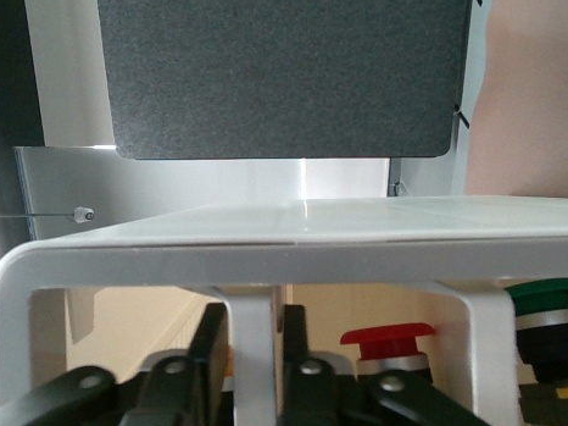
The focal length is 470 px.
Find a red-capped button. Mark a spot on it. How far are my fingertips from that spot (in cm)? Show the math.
Where the fingertips would meet: at (252, 348), depth ≈ 16.4 cm
Red-capped button: at (379, 342), depth ≈ 18.5 cm
Forward = object depth - fingertip depth = 18.5 - 16.4 = 2.1 cm
Right of the fingertips ≈ 4.9 cm
Down from the fingertips ≈ 0.5 cm
Distance = √(forward² + right² + down²) = √(2.1² + 4.9² + 0.5²) = 5.4 cm
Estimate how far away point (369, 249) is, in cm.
12.2
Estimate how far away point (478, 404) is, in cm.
13.1
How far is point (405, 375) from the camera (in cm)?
11.2
